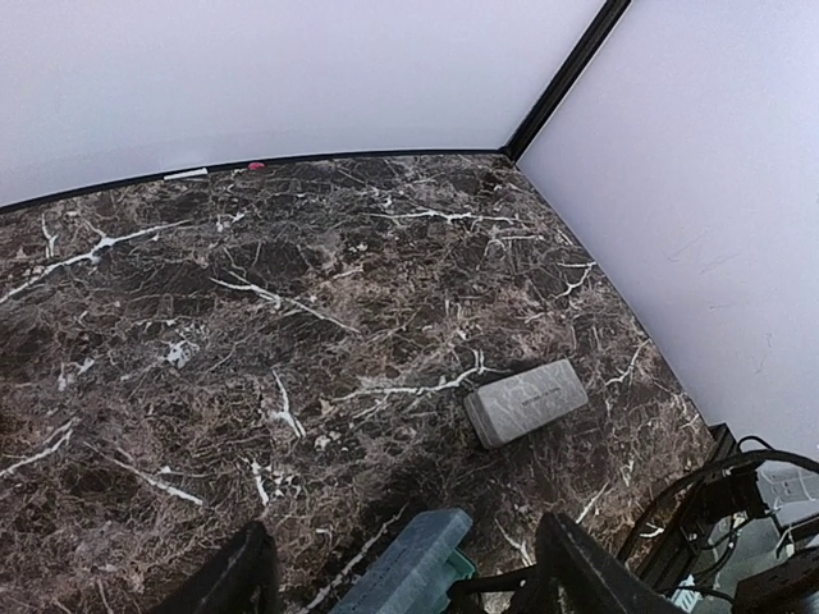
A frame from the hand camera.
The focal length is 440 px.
distance from fingertips to the small grey box located at x=507, y=408:
376 millimetres
